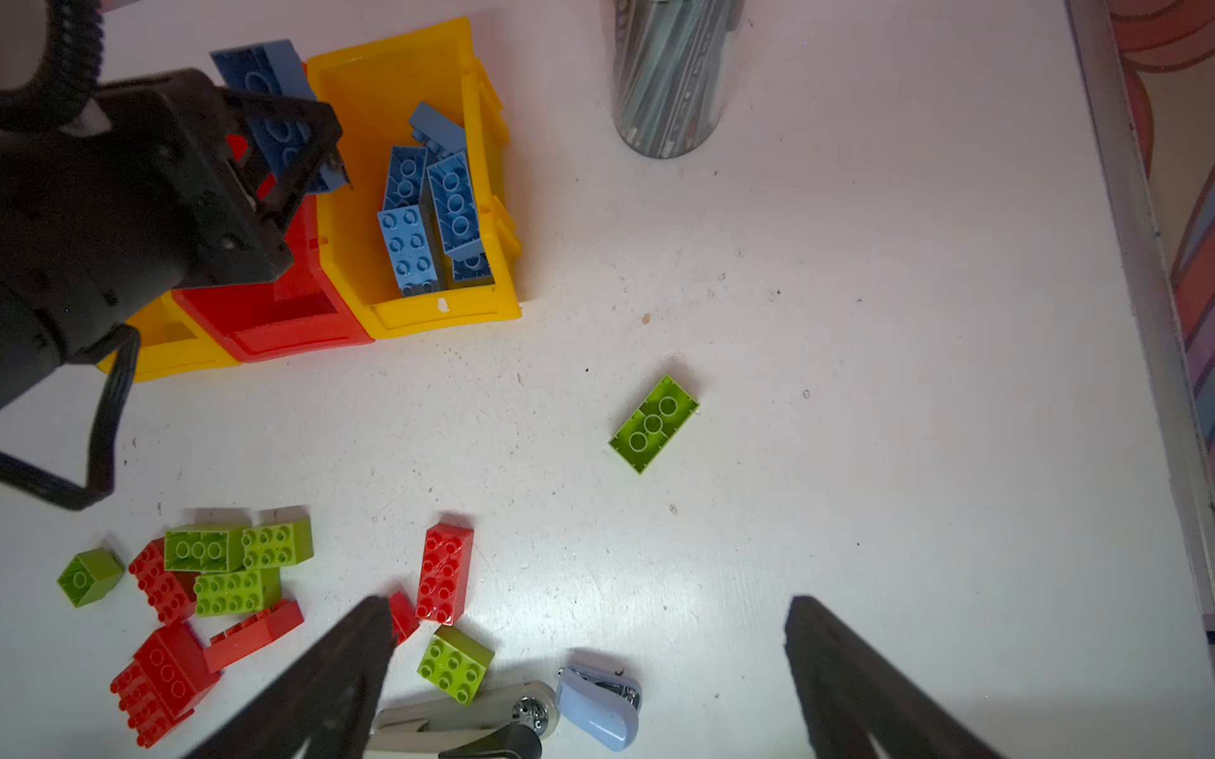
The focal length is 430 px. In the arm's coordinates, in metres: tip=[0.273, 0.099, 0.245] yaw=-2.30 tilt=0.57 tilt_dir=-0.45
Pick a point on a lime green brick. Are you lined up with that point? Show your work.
Lime green brick: pixel (276, 544)
Spot straight below the gripper: (636, 473)
Offset right in the picture ~ -0.294 m
Offset up in the picture ~ -0.056 m
Picture right, in the arm's axes = (cos(yaw), sin(yaw)) = (cos(-2.30), sin(-2.30)) = (-0.666, -0.746)
Picture up, in the arm's axes = (-sin(yaw), cos(yaw)) = (0.746, -0.666)
Move = offset right * picture right + offset up * picture up = -0.294 * (-0.666, -0.746) + (-0.056) * (0.746, -0.666) = (0.154, 0.257) m
New position = tip + move = (0.273, 0.099) + (0.154, 0.257) = (0.427, 0.356) m
Distance to move = sqrt(0.154**2 + 0.257**2) = 0.300 m
Lined up (within 0.02 m)? 0.300 >= 0.02, so no
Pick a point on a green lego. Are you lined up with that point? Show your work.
Green lego: pixel (247, 591)
Spot straight below the gripper: (636, 473)
Offset right in the picture ~ -0.320 m
Offset up in the picture ~ -0.093 m
Picture right, in the arm's axes = (cos(yaw), sin(yaw)) = (cos(-2.30), sin(-2.30)) = (-0.666, -0.746)
Picture up, in the arm's axes = (-sin(yaw), cos(yaw)) = (0.746, -0.666)
Move = offset right * picture right + offset up * picture up = -0.320 * (-0.666, -0.746) + (-0.093) * (0.746, -0.666) = (0.144, 0.301) m
New position = tip + move = (0.273, 0.099) + (0.144, 0.301) = (0.417, 0.400) m
Distance to move = sqrt(0.144**2 + 0.301**2) = 0.334 m
Lined up (within 0.02 m)? 0.334 >= 0.02, so no
